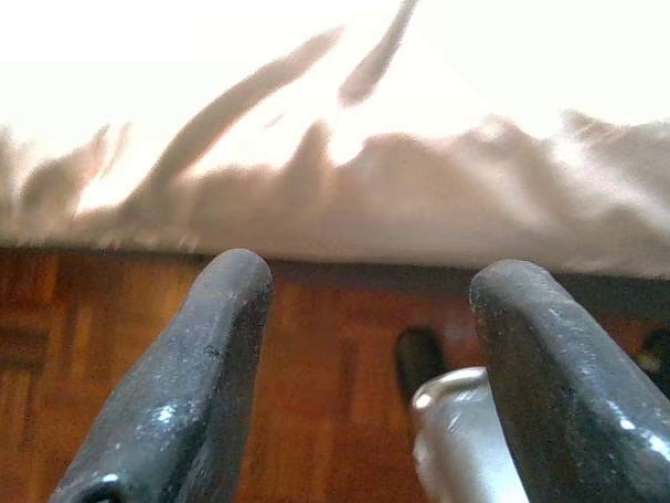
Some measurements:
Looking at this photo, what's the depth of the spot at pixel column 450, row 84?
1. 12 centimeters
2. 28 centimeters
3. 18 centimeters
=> 2. 28 centimeters
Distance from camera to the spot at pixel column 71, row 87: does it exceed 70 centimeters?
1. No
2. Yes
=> 1. No
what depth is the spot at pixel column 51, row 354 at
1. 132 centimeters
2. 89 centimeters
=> 2. 89 centimeters
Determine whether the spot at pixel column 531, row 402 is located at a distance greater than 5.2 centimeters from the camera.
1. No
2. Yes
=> 2. Yes
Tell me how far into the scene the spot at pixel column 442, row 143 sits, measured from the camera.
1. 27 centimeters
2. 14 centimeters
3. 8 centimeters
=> 1. 27 centimeters
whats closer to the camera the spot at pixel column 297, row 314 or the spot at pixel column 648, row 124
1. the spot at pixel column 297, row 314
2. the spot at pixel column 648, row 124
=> 2. the spot at pixel column 648, row 124
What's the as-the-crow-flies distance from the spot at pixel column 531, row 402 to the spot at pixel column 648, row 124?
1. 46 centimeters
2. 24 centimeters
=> 2. 24 centimeters
